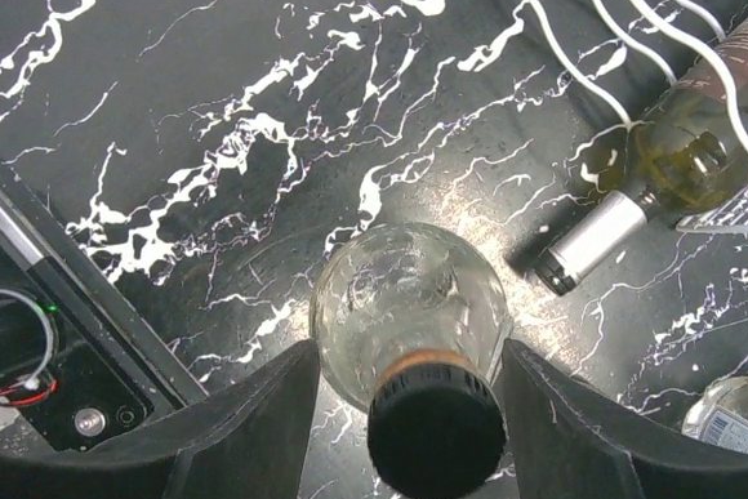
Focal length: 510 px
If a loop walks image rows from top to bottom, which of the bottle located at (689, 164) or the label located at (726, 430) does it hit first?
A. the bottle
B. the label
A
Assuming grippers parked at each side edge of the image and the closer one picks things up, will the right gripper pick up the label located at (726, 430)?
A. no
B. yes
B
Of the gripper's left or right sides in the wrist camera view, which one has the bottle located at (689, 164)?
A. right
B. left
A
